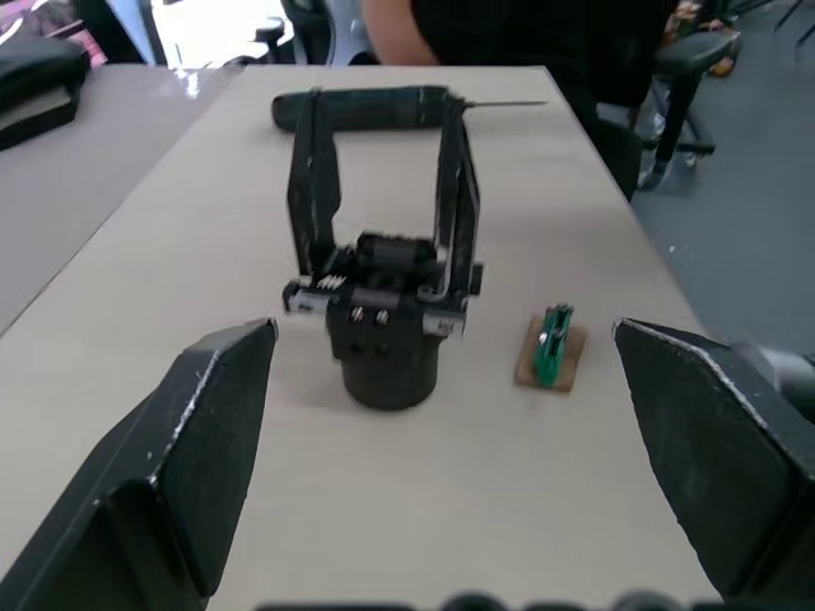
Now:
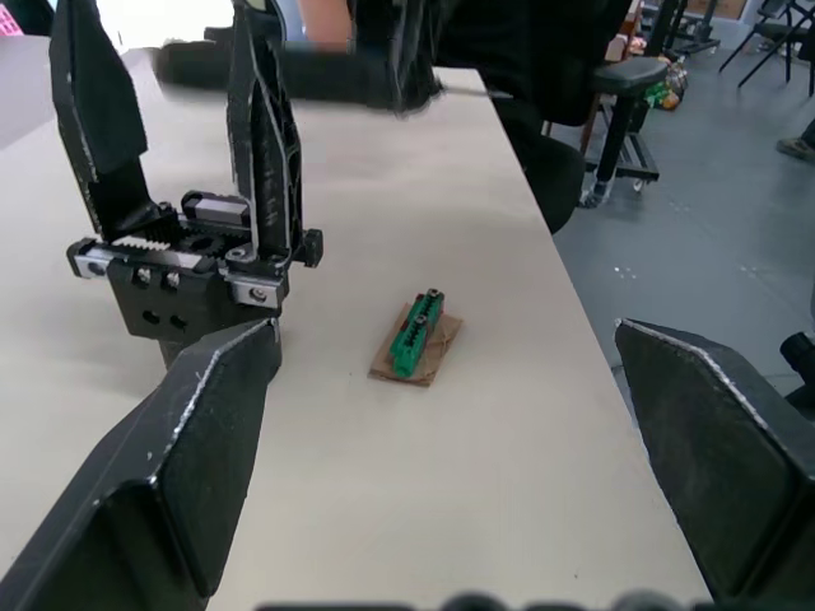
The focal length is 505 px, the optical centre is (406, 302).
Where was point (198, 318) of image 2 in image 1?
[397, 349]
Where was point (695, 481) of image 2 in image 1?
on the gripper
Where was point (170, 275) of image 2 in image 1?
[379, 314]
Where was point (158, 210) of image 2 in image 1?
[345, 253]
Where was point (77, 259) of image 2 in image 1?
[290, 299]
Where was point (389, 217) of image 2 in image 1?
[497, 230]
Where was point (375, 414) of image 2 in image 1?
[529, 418]
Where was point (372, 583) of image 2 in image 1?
[561, 563]
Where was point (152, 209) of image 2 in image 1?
[340, 252]
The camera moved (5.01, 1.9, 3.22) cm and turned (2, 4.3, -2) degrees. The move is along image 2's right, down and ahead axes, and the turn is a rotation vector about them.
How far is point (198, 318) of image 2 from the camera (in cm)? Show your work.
Same point in image 1: (397, 349)
Lens distortion: small
With the camera's turn undone = (397, 349) rotated by (-2, -4.3, 2) degrees = (357, 366)
Disparity in x = 357 - 198 = 159 px
Pixels from centre = 357 - 406 = -49 px
Depth = (focal length · move right - pixels from centre · move ahead) / disparity = (505 · 5.01 - (-49) · 3.22) / 159 = (2530.05 - (-157.78)) / 159 = 2687.83 / 159 = 16.9 cm
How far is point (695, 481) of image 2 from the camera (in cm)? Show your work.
Same point in image 1: it moves with the camera, so can't triangulate
Estimated depth ≈ 7.3 cm
